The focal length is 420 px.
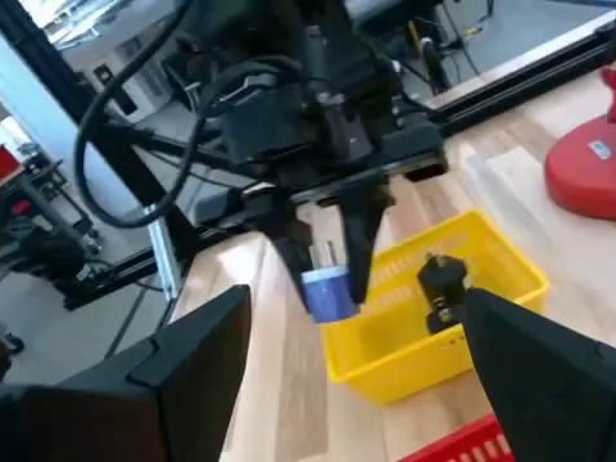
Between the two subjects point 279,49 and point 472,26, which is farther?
point 472,26

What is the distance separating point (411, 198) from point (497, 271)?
201 mm

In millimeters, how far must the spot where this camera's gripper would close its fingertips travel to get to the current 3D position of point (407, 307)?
276

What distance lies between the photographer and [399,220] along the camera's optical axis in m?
0.488

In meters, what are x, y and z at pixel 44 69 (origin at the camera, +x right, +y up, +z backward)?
(-0.347, 0.212, -0.556)

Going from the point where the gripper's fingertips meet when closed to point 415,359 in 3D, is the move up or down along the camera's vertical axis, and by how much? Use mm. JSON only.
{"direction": "down", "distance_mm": 66}

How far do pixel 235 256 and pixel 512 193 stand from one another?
15.10 inches

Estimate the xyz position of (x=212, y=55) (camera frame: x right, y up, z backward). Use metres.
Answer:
(-0.057, 0.105, -0.251)

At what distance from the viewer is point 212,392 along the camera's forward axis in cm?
8.0

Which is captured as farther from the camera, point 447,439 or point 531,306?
point 531,306

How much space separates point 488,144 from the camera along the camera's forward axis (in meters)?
0.526

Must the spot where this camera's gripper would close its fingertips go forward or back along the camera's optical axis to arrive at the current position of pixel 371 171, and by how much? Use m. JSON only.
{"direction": "forward", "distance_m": 0.158}

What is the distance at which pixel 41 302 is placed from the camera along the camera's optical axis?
139.83 inches

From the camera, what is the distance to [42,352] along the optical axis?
9.002 feet

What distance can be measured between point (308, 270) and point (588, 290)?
8.10 inches

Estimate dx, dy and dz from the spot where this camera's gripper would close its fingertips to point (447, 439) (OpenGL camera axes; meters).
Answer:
(0.057, -0.087, -0.100)

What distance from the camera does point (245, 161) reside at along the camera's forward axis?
25.0cm

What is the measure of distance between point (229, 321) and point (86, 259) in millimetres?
766

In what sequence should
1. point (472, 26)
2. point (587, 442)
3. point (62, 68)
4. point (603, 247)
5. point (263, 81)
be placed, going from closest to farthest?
point (587, 442) < point (263, 81) < point (603, 247) < point (62, 68) < point (472, 26)

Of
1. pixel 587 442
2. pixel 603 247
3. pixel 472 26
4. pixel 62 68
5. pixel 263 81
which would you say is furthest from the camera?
pixel 472 26

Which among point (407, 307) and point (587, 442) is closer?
point (587, 442)

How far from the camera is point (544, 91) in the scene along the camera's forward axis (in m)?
0.558

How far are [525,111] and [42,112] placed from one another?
3.782 meters

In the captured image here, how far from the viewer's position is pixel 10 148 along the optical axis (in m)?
3.626

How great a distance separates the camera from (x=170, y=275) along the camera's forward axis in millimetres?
621

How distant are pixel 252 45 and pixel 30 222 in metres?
0.632

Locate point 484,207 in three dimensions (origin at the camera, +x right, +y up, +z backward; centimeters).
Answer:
(18.5, 2.5, -43.1)
